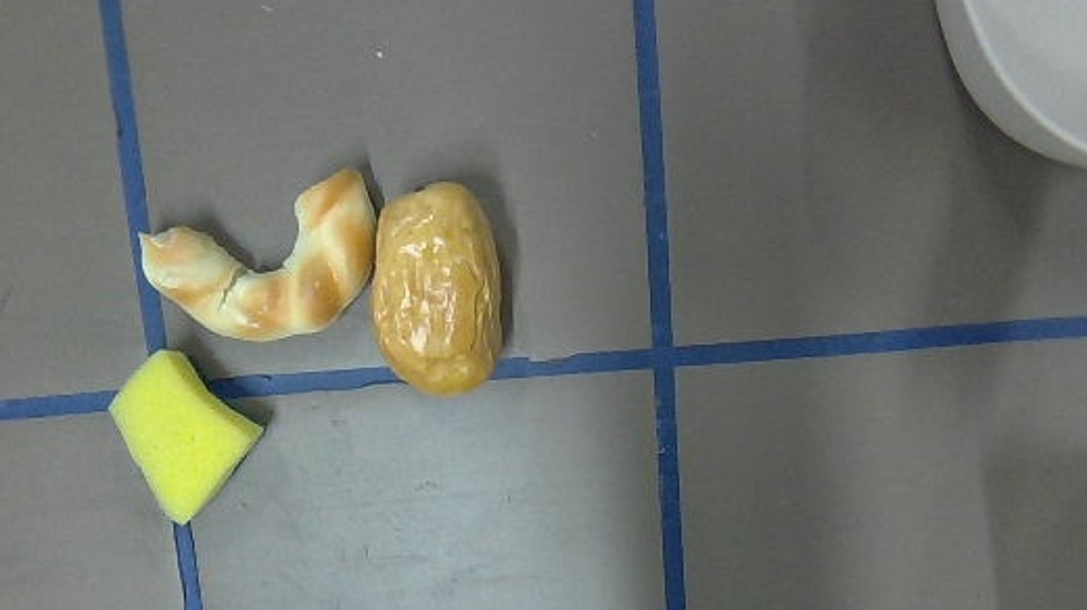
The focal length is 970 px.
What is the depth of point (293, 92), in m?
0.435
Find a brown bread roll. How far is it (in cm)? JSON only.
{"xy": [437, 287], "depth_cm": 39.6}
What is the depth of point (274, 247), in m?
0.445
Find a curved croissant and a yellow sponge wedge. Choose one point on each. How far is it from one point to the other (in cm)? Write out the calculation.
Curved croissant: at (279, 303), depth ≈ 42.0 cm
Yellow sponge wedge: at (187, 433), depth ≈ 43.0 cm
Difference across the image ≈ 7.2 cm
Depth difference = 43.0 − 42.0 = 1.0 cm
Total distance = √(difference across the image² + depth difference²) = √(7.2² + 1.0²) = 7.3 cm
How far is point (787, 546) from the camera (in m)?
0.467
